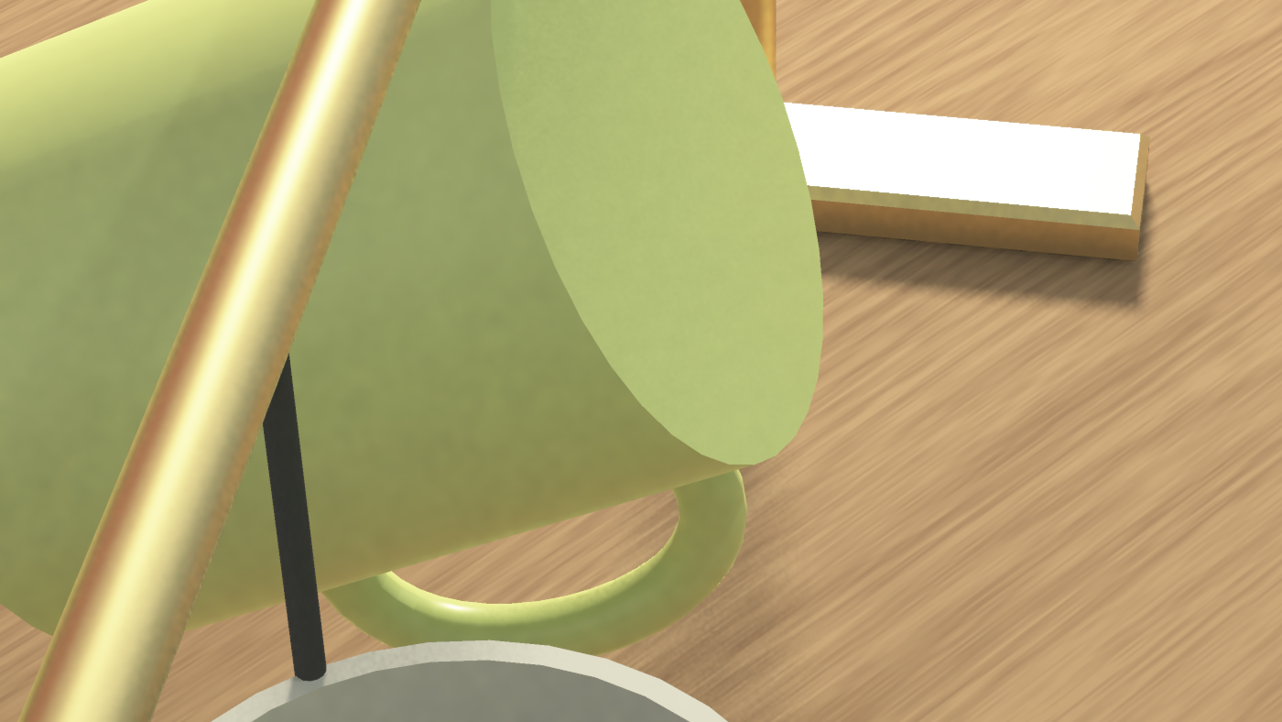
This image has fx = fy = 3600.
Query: Taking depth into account, what's the distance between the surface at <797, 54> and the mug at <454, 312>? Give it in inches. Tell me briefly.
Result: Roughly 13.2 inches.
Query: Taking depth into account, what's the distance between the surface at <284, 82> and the surface at <82, 430>? Give it in inches. Tell me briefly.
Result: Roughly 4.5 inches.
Query: Taking depth into account, what's the distance between the surface at <1279, 505> and the surface at <595, 566>? Give it in inches. Tell me briefly.
Result: Roughly 5.0 inches.
Query: Taking depth into account, what's the distance between the surface at <87, 329> and the surface at <271, 503>? Give it in inches. Tell me briefly.
Result: Roughly 1.3 inches.
